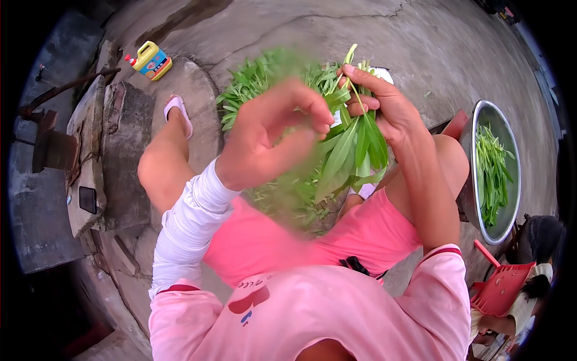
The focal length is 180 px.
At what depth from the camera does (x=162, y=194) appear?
24.1cm

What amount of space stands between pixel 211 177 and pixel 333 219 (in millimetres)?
539

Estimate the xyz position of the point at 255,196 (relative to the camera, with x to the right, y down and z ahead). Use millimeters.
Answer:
(-120, 53, 643)

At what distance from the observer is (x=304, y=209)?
64.1cm

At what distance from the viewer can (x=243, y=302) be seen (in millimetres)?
237

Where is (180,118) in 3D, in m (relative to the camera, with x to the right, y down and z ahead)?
(-0.384, -0.221, 0.536)

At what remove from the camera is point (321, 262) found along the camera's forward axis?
0.359 metres

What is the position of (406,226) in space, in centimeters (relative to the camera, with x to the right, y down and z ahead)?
(22.0, 8.4, 28.8)

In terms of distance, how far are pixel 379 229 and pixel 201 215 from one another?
1.015 ft

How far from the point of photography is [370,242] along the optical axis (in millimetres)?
331

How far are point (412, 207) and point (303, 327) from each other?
0.773 feet

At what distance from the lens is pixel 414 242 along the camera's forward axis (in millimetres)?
289

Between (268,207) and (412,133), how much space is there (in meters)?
0.544

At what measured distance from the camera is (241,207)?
37.7 centimetres

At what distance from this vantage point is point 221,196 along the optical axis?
184 mm

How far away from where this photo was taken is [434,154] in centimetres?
17.7
